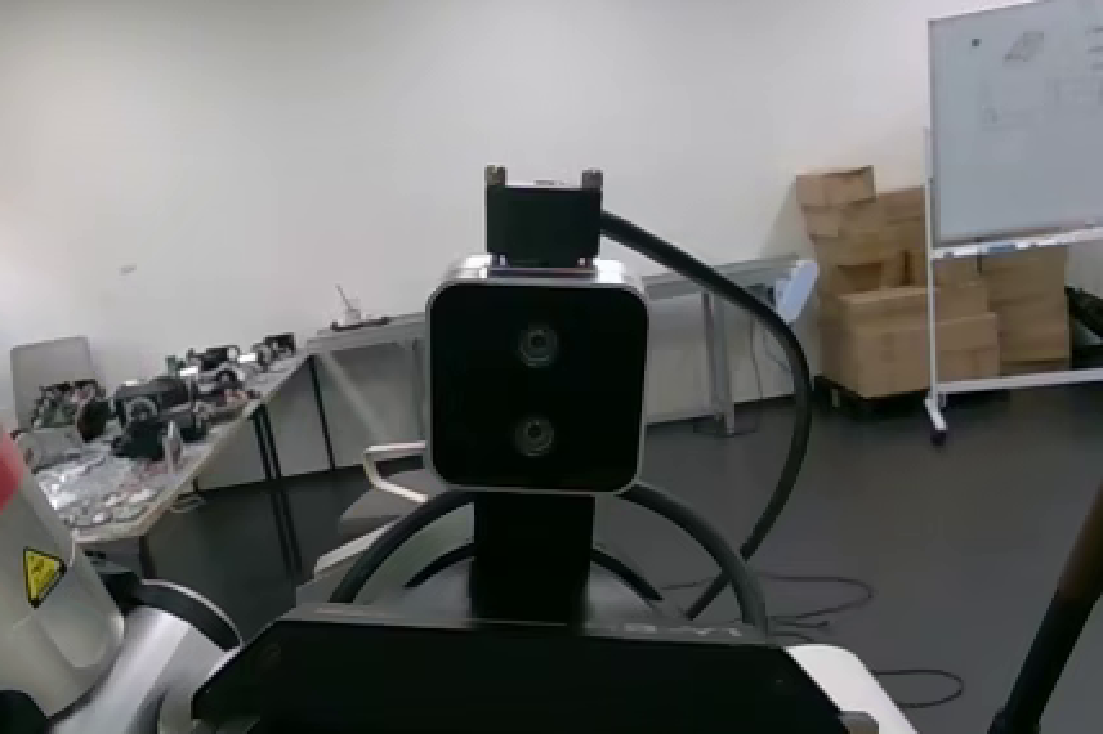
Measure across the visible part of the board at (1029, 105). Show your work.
True size ≈ 85.4 cm
Opposite edges: (1027, 3), (1032, 232)
Apparent size = sqrt((1032 - 1027)^2 + (232 - 3)^2) = 229 px
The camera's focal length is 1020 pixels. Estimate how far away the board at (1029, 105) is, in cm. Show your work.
Distance = focal length * true size / apparent size = 1020 * 85.4 / 229 = 380.4 cm
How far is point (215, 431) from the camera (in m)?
3.142
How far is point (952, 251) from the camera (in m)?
4.155
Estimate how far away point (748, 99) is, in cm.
462.6
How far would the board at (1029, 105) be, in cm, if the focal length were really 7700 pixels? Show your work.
Distance = focal length * true size / apparent size = 7700 * 85.4 / 229 = 2871.5 cm
